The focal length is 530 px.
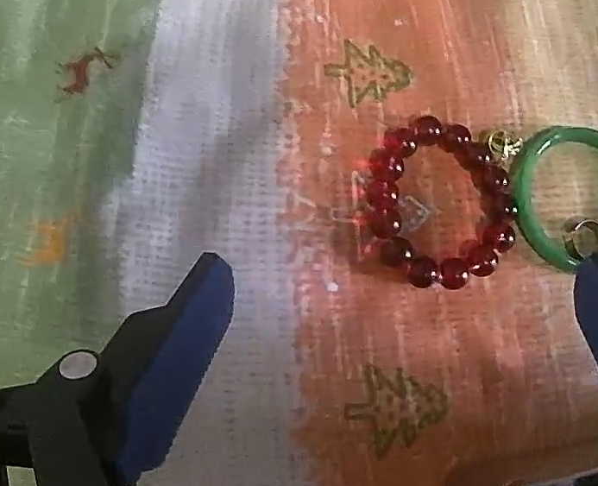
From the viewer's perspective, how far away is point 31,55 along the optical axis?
241 mm

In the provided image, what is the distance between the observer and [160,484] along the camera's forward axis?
0.187 meters

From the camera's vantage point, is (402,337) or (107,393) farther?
(402,337)

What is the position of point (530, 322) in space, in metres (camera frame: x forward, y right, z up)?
(0.210, 0.096, -0.037)

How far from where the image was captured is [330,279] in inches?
8.46

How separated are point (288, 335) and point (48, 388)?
0.132 m

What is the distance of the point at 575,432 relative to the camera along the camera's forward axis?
0.647 feet

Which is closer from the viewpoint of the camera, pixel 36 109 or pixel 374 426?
pixel 374 426

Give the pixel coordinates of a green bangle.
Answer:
(586, 198)

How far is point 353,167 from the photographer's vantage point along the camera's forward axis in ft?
0.744

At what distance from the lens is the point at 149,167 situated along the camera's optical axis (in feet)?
0.737

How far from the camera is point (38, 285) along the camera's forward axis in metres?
0.209

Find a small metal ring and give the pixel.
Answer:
(586, 239)

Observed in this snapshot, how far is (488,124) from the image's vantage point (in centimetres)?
23.2

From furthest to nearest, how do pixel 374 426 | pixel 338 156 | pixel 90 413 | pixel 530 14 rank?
pixel 530 14
pixel 338 156
pixel 374 426
pixel 90 413

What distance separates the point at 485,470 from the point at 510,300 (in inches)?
2.91

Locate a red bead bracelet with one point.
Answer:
(437, 200)

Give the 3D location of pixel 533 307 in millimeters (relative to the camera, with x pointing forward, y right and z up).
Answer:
(211, 98, -31)

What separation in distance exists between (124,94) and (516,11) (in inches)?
8.21

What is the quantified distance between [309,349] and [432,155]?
0.330 ft
